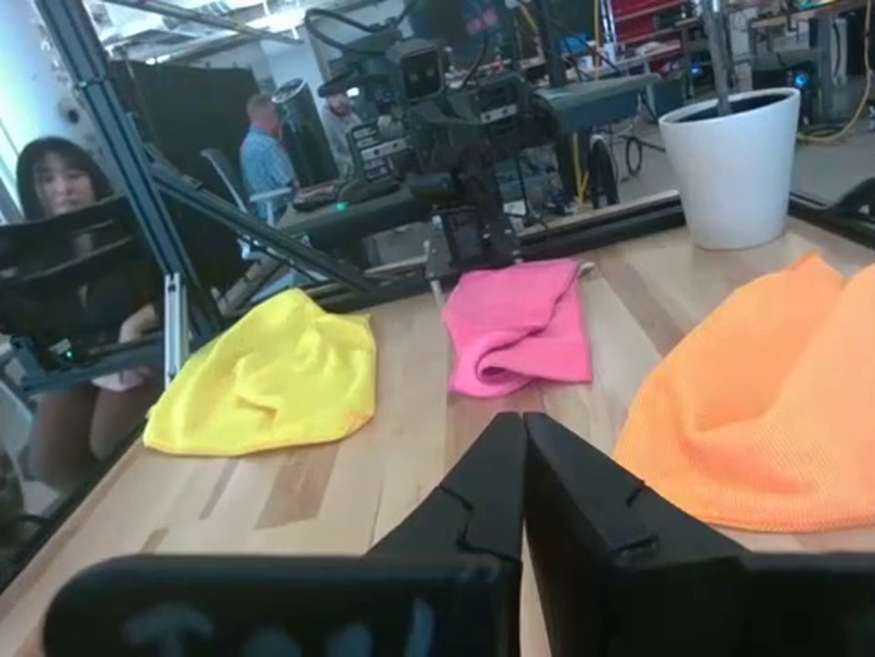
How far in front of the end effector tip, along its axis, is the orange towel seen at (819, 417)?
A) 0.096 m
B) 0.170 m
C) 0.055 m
B) 0.170 m
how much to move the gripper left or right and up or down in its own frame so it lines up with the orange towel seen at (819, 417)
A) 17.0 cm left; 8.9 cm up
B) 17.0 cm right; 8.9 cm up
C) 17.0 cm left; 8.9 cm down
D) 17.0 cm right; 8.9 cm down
D) 17.0 cm right; 8.9 cm down
